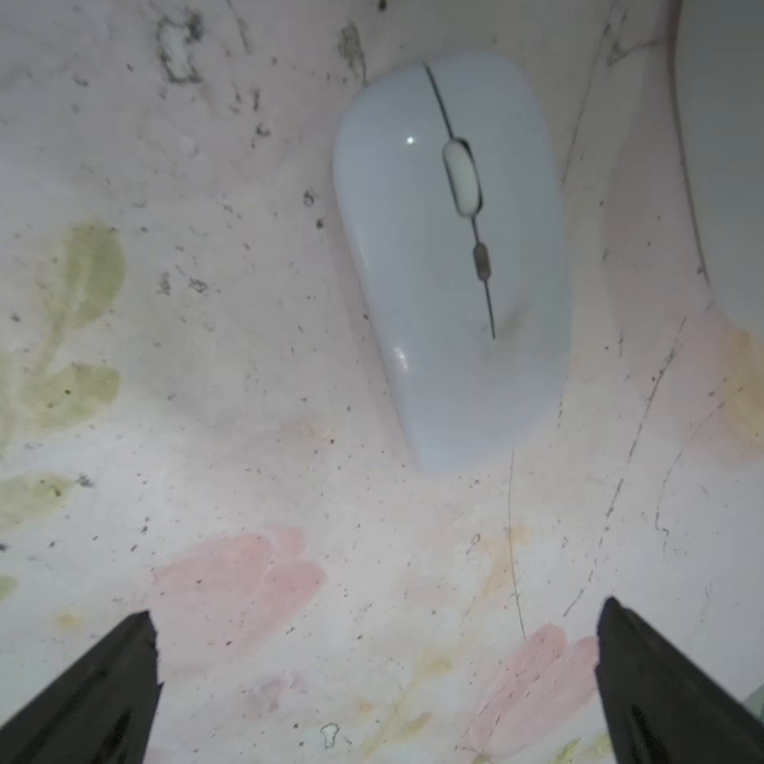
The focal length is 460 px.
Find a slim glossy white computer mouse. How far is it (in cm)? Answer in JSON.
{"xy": [446, 166], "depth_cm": 10.2}
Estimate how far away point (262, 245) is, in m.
0.117
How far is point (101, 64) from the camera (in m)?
0.093
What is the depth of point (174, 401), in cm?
12.6
